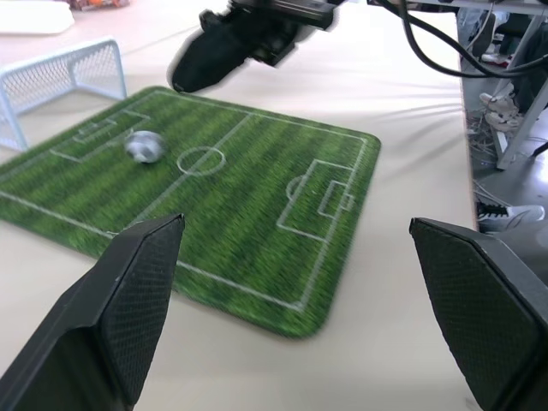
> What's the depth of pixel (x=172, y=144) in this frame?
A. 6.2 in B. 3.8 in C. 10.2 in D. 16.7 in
C
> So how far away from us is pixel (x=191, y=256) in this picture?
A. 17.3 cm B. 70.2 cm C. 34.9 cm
A
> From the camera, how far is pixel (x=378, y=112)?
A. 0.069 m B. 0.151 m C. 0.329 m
C
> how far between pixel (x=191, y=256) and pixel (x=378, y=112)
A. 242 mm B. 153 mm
A
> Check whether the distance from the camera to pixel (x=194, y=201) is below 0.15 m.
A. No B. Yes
A
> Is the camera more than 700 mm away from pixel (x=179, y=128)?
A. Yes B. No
B
